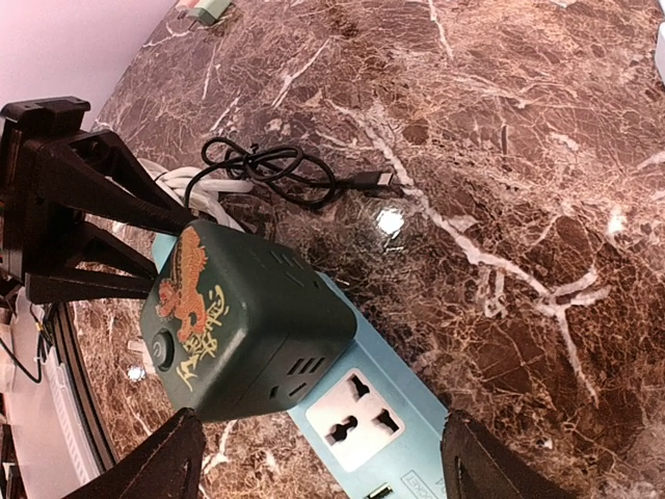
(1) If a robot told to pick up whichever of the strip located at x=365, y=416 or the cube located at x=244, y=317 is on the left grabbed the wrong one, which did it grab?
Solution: the strip
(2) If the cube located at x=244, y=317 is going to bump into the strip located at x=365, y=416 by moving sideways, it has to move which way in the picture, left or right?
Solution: right
